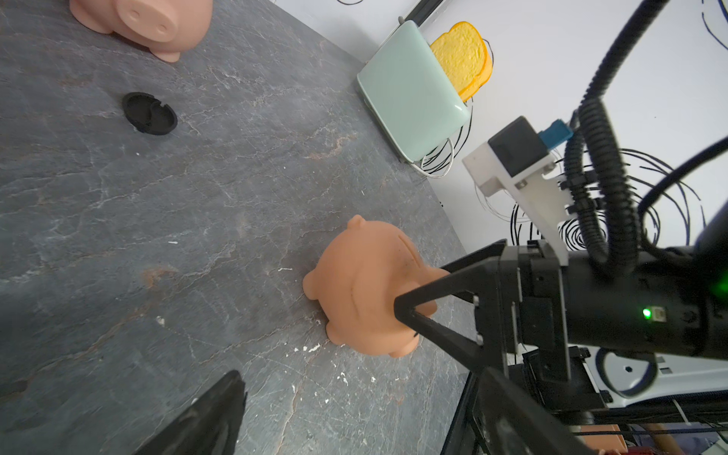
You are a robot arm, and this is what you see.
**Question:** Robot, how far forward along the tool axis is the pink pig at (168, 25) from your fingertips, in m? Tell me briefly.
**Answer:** 0.184 m more.

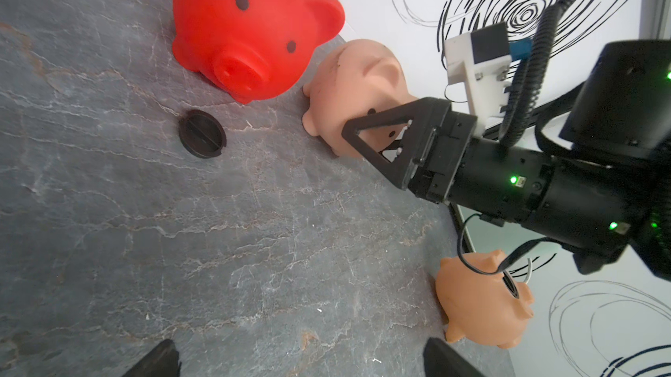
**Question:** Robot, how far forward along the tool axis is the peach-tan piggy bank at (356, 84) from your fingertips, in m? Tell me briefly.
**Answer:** 0.201 m more.

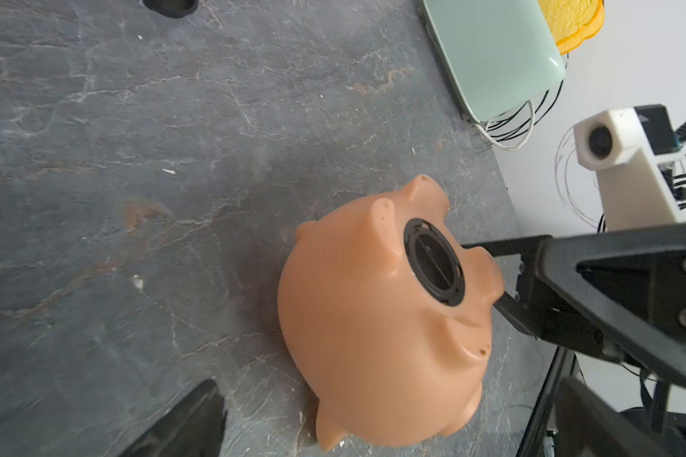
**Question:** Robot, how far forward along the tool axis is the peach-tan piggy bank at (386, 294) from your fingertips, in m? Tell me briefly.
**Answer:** 0.044 m more.

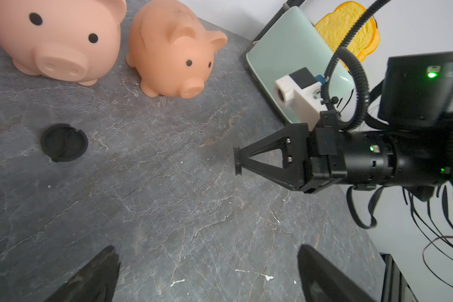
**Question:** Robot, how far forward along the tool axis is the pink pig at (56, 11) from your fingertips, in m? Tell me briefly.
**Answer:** 0.107 m more.

